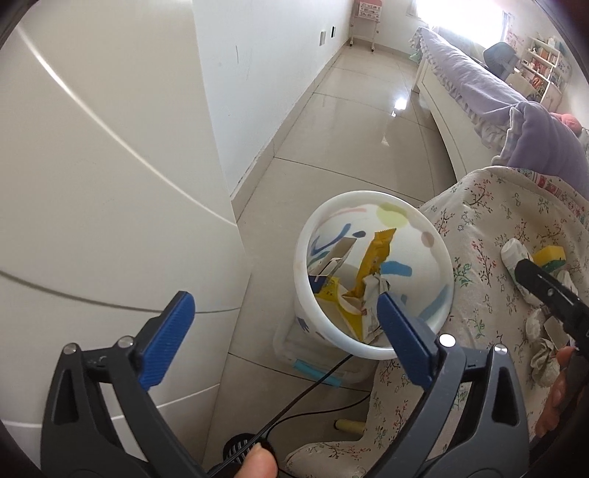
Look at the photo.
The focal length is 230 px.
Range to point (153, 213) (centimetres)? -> About 13.9 centimetres
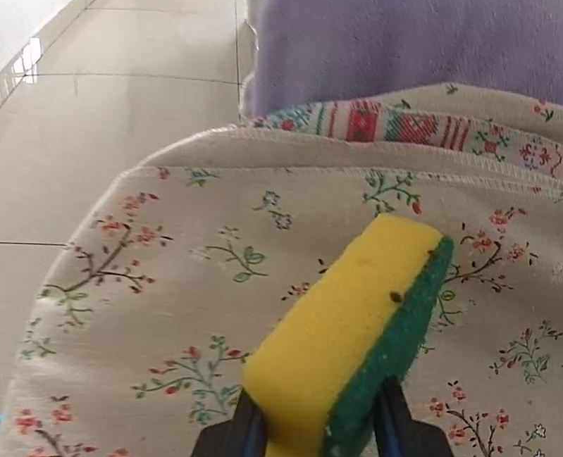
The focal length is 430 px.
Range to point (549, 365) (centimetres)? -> About 23.9 centimetres
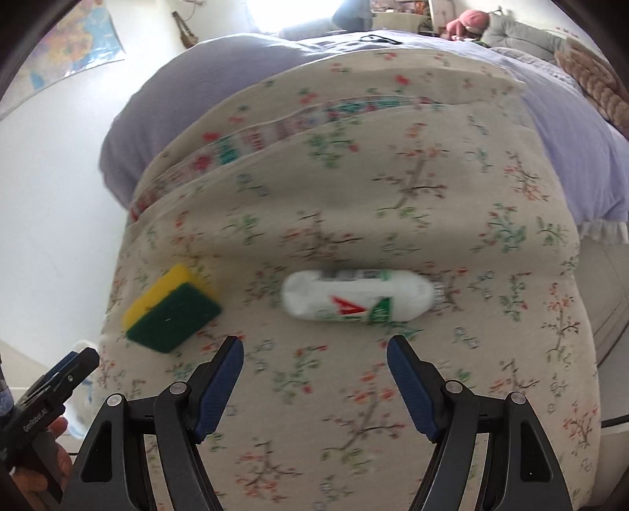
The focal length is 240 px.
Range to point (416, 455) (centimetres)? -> About 12.5 centimetres
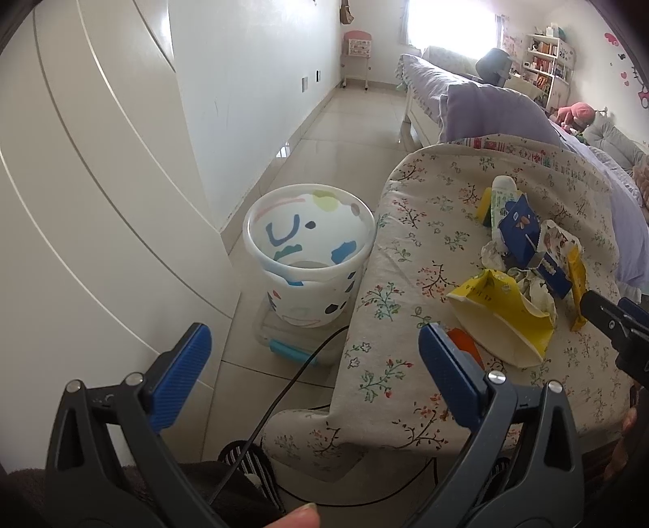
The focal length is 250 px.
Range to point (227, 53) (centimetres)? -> About 46.6 centimetres
